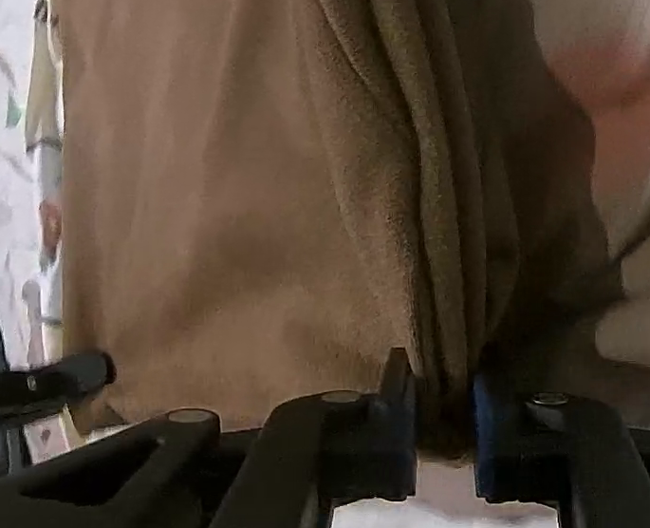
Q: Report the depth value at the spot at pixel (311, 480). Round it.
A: About 0.08 metres
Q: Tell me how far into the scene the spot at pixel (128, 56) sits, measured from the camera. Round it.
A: About 0.31 metres
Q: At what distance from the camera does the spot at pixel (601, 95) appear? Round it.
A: About 0.15 metres
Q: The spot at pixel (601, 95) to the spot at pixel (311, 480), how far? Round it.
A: About 0.12 metres
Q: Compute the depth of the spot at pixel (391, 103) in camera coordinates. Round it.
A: About 0.14 metres
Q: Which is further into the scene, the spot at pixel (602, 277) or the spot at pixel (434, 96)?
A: The spot at pixel (602, 277)
